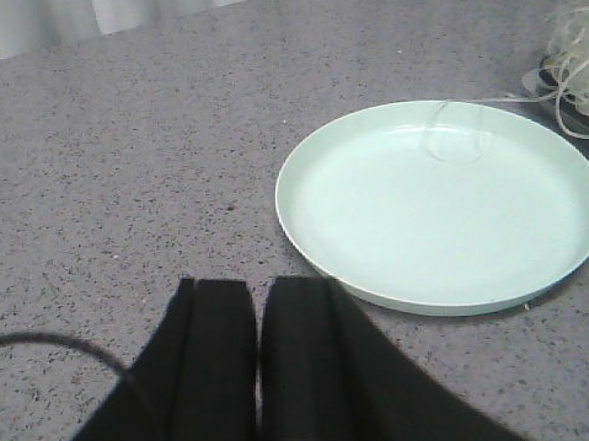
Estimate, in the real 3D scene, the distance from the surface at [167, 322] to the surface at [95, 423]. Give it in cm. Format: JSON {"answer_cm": 3}
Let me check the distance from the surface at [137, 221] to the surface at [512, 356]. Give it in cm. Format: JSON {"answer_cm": 23}
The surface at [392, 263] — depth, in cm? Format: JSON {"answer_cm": 34}
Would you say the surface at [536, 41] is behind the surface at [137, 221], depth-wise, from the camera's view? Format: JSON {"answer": true}
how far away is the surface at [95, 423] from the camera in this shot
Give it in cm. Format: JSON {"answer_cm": 7}
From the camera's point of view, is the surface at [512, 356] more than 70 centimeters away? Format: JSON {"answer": false}
